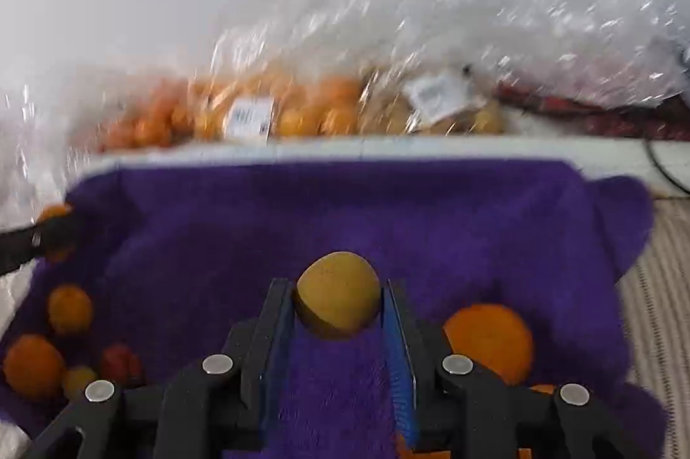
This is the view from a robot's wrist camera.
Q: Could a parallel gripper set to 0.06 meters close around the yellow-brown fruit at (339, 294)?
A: Yes
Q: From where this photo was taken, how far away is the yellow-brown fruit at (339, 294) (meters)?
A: Approximately 0.109 meters
